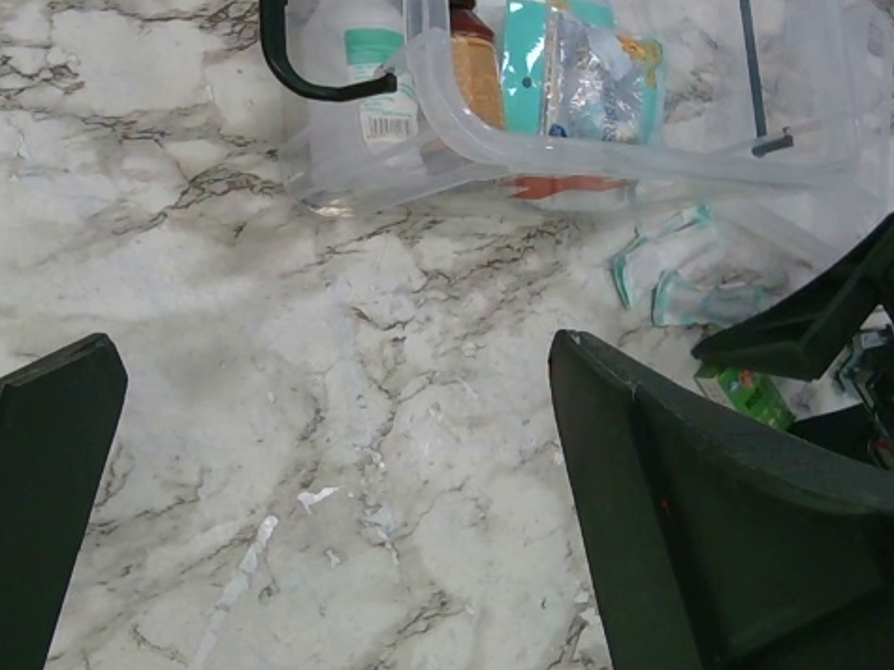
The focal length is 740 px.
[request] Are my finger tips less than 4.6 inches off from the white bottle located at <352, 34>? Yes or no?
[reply] No.
[request] Is the pointing axis of your fingers within 1.2 inches of the brown bottle located at <473, 44>? Yes or no?
[reply] No.
[request] What's the approach-axis offset to the brown bottle located at <473, 44> from the fingertips?
[reply] 7 inches more.
